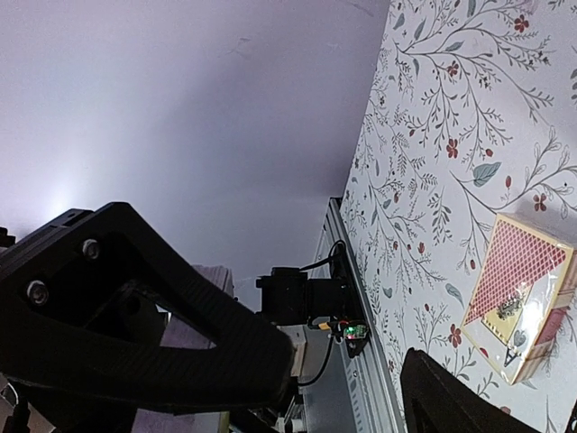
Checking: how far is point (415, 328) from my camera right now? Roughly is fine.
29 centimeters
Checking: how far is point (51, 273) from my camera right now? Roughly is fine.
6 centimeters
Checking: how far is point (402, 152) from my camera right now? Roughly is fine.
34 centimeters
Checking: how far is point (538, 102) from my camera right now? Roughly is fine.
14 centimeters
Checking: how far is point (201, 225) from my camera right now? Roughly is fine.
67 centimeters
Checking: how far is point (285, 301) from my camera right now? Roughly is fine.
43 centimeters
